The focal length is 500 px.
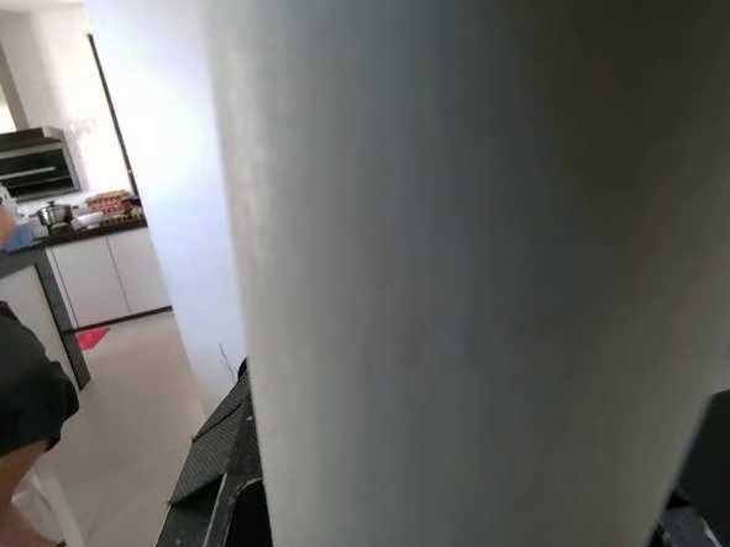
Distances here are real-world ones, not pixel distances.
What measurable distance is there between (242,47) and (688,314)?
0.167ft

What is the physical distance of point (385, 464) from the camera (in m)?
0.056

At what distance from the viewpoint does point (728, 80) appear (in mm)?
42

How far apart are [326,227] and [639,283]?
0.098 feet

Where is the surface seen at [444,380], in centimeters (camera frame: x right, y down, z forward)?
(0.8, 1.1, 5.1)

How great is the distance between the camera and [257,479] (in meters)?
0.066

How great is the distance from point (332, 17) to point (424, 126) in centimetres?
1.2

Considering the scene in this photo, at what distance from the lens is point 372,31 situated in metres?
0.041

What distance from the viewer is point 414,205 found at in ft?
0.147

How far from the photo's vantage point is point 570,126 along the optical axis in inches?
1.64

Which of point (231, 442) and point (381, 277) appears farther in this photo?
point (231, 442)

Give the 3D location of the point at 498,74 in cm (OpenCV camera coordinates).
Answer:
(1.1, -1.6, 4.1)

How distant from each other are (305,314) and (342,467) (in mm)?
19

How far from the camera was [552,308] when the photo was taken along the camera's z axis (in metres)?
0.047

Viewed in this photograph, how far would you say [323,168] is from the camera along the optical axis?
0.152 ft

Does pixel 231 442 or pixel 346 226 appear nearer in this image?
pixel 346 226

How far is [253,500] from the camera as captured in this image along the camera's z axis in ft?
0.215

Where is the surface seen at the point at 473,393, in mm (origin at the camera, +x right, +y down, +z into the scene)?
(11, 12, 51)

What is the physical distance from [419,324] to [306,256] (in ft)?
0.043

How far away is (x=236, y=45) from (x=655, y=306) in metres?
0.047

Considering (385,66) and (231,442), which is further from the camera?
(231,442)
